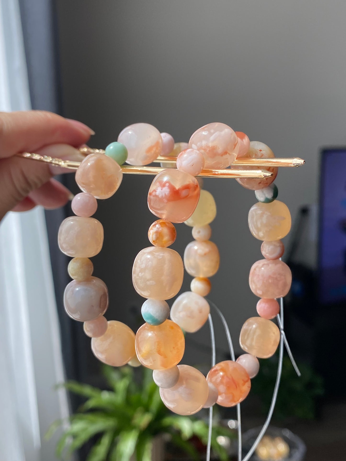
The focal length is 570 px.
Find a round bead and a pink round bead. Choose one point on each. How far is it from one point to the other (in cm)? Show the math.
Round bead: pixel (157, 273), depth ≈ 15.6 cm
Pink round bead: pixel (190, 162), depth ≈ 16.0 cm
Offset across the image ≈ 3.2 cm
Depth offset = 16.0 - 15.6 = 0.4 cm
Total distance = √(offset across the image² + depth offset²) = √(3.2² + 0.4²) = 3.2 cm
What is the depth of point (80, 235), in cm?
18.2
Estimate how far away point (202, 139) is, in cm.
16.7
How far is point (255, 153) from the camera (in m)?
0.186
